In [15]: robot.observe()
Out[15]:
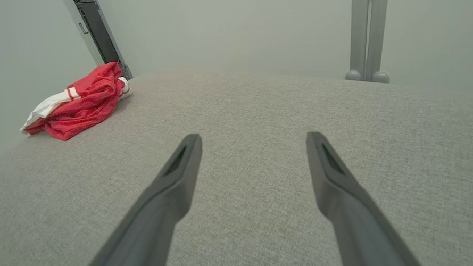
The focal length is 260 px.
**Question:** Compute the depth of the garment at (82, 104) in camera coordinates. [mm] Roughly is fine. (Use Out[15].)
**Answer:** 413 millimeters

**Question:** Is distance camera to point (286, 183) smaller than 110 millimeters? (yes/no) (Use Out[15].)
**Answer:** no

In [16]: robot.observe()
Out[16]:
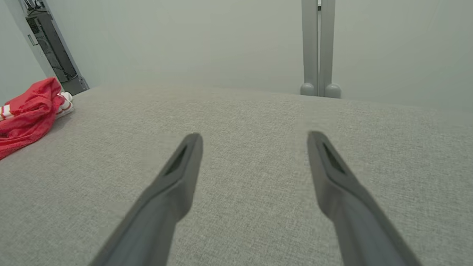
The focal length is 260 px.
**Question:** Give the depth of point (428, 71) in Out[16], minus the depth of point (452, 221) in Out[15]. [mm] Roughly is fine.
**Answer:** 384 millimeters

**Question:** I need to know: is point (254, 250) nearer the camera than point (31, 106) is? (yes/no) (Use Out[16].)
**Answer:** yes

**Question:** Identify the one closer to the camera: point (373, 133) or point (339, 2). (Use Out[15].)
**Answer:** point (373, 133)

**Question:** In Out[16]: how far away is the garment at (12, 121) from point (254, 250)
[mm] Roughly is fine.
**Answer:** 400 millimeters

